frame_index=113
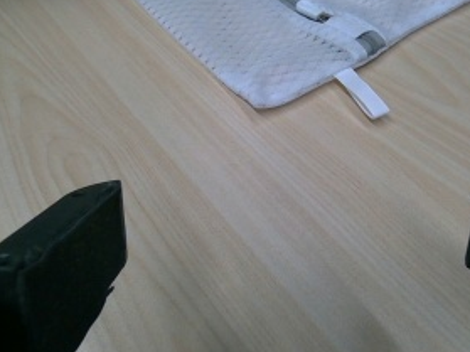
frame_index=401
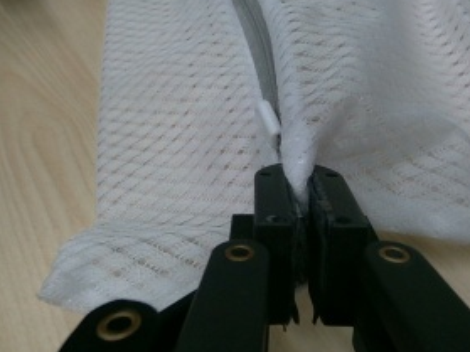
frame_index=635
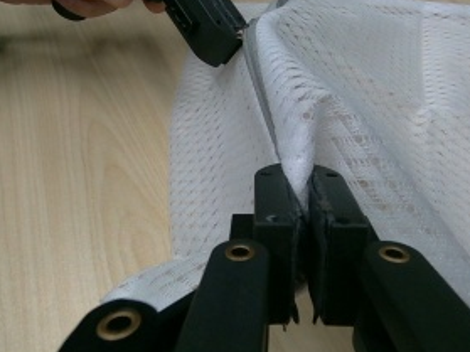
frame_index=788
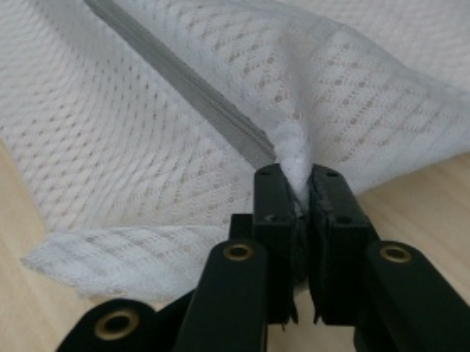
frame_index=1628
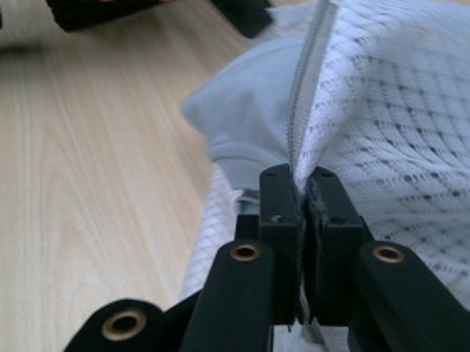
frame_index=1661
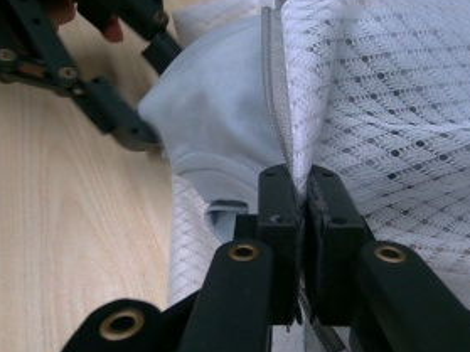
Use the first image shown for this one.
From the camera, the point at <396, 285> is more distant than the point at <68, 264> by 0.06 m.
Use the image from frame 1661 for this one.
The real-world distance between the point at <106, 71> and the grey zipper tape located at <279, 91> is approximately 0.18 m.
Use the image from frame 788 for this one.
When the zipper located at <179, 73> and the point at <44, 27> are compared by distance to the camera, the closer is the zipper located at <179, 73>.
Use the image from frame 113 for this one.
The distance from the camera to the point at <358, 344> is 0.12 m.
